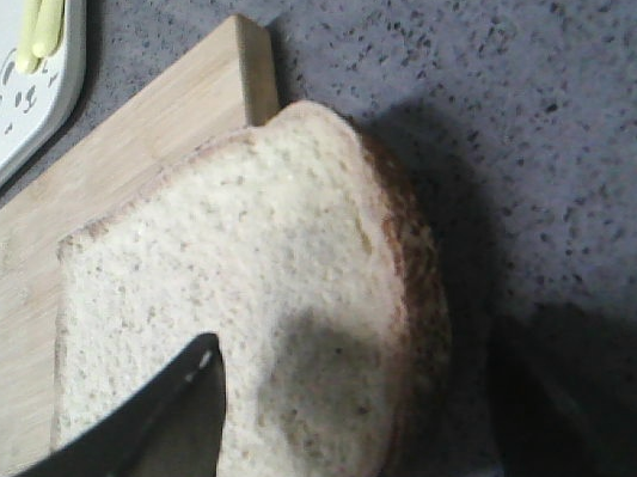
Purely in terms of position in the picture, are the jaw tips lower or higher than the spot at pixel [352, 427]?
higher
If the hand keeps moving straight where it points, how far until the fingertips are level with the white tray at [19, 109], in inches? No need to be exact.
10in
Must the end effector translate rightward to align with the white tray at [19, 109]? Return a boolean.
false
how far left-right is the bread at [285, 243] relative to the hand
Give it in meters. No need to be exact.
0.02m to the left
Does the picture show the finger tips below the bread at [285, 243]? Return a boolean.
true
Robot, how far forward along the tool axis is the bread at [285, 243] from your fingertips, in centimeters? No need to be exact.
3cm
